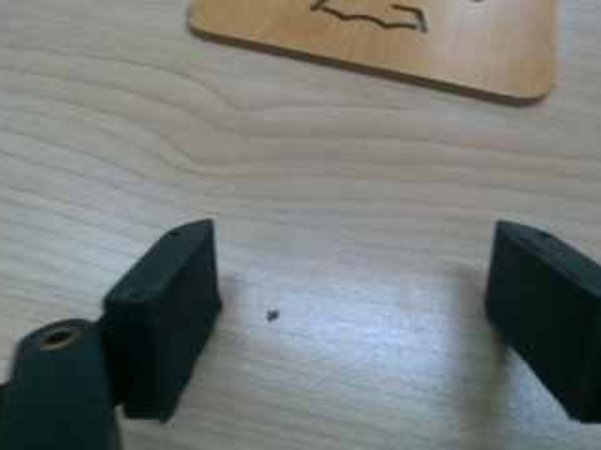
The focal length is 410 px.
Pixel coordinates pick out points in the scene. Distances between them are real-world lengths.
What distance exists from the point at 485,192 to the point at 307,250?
0.057 m

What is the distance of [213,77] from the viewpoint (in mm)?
149

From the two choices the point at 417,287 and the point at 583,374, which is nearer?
the point at 583,374

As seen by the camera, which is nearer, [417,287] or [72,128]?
[417,287]

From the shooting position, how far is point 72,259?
11.5 cm

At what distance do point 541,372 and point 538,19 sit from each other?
14.5cm

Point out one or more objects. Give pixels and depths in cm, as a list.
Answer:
- tiny brown crumb (271,315): 10.4 cm

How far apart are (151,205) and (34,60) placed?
0.284 feet

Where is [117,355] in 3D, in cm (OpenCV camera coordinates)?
(-2.8, 2.0, 6.5)

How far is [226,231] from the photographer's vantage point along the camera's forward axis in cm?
11.7

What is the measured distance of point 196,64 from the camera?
6.00 inches

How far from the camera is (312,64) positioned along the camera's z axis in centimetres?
15.0

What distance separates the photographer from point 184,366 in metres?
0.074

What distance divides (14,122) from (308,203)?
0.105m

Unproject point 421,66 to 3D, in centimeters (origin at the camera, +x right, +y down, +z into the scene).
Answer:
(4.4, -5.7, 14.4)

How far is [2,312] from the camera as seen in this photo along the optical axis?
10.8 centimetres

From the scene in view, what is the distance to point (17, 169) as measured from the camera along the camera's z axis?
131 mm
